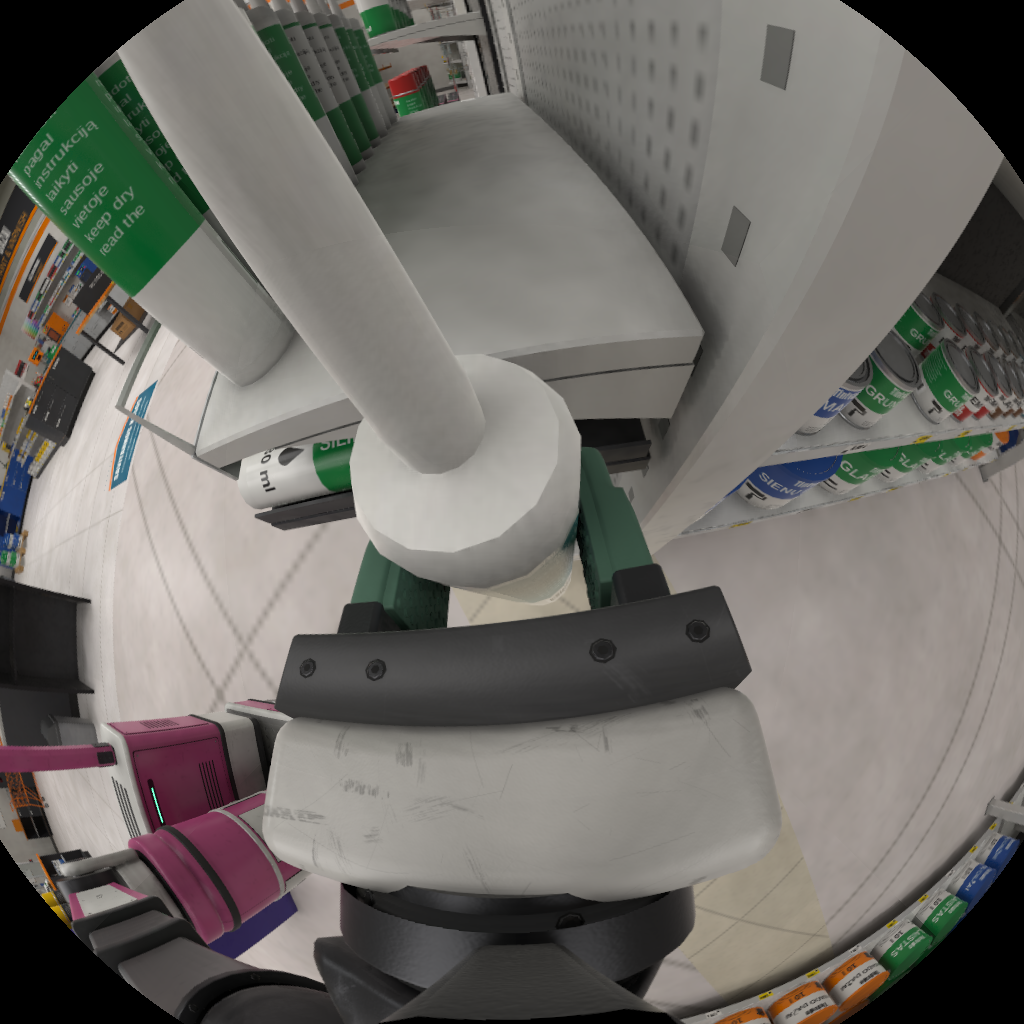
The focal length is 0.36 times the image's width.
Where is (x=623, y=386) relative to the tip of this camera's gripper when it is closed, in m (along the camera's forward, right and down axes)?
(0.024, 0.054, -0.054)

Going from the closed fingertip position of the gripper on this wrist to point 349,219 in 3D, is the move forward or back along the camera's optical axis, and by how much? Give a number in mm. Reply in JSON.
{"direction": "back", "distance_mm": 111}

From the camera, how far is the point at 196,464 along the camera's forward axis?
138.2cm

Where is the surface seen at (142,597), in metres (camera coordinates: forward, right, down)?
(1.236, -2.027, 0.469)

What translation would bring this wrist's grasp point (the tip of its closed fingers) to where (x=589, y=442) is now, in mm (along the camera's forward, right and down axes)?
(117, 57, -45)

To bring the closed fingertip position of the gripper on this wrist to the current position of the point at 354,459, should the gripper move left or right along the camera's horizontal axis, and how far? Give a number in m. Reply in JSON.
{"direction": "left", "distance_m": 0.027}

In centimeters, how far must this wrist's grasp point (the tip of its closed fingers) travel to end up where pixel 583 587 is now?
88.5

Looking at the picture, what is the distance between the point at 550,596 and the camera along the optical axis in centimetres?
18.2

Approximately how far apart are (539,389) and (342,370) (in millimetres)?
38

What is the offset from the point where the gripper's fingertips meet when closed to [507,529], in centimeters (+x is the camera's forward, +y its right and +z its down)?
(-7.4, 0.2, 0.6)

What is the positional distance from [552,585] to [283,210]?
13.7cm

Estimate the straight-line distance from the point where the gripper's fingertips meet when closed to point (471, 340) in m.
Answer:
0.07

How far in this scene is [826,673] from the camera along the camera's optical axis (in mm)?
761

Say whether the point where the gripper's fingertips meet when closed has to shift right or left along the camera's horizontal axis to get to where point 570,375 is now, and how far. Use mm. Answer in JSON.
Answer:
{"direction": "right", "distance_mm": 27}

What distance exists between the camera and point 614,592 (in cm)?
7.6

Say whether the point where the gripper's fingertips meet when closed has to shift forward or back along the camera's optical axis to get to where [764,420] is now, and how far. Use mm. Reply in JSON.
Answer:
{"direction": "forward", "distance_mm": 21}

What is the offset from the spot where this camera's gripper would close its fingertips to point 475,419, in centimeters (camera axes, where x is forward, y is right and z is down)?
(-7.9, -0.3, -1.1)

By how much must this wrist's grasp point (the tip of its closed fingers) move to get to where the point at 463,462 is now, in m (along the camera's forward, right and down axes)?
(-0.074, -0.005, -0.005)

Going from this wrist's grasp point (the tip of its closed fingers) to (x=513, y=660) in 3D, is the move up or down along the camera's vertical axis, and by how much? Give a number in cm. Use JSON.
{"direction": "down", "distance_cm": 2.9}
